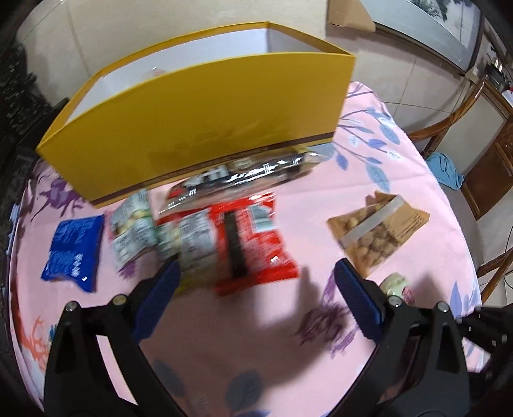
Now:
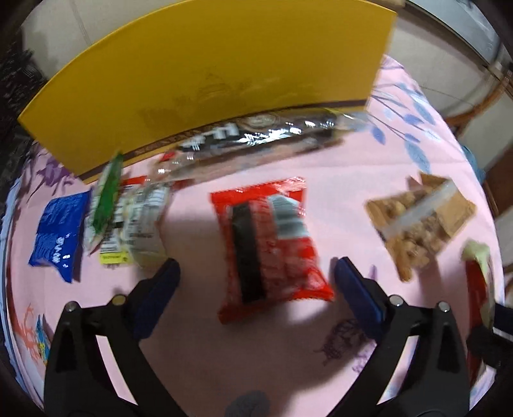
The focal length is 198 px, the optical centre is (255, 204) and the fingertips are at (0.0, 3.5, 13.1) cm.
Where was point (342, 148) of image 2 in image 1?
[309, 177]
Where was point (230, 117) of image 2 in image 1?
[220, 156]
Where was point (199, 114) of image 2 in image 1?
[195, 154]
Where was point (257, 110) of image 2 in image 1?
[241, 150]
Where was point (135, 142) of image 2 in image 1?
[142, 176]
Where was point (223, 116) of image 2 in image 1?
[214, 156]
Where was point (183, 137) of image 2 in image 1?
[182, 173]
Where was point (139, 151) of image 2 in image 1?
[146, 183]
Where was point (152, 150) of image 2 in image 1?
[157, 182]
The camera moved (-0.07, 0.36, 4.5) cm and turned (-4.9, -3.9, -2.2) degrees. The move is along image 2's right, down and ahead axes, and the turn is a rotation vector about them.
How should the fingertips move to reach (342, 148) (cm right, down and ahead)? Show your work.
Same point in image 1: (309, 177)
Lens distortion: too large to triangulate
Estimated depth ≈ 15.1 cm
Right of the camera ≈ 7.4 cm
Down from the camera ≈ -4.8 cm
From the fingertips = (right, down, depth) - fingertips = (7.4, -4.8, 15.1) - (0.0, 3.5, 13.1) = (7.4, -8.3, 2.0) cm
Would closing now pinch that exact spot? no
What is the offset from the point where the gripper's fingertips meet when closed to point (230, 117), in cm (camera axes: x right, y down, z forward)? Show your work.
Same point in image 1: (220, 156)
Lens distortion: too large to triangulate
Estimated depth ≈ 14.7 cm
Right of the camera ≈ -2.0 cm
Down from the camera ≈ -7.0 cm
From the fingertips = (right, down, depth) - fingertips = (-2.0, -7.0, 14.7) - (0.0, 3.5, 13.1) = (-2.0, -10.5, 1.6) cm
Would closing now pinch that exact spot? no
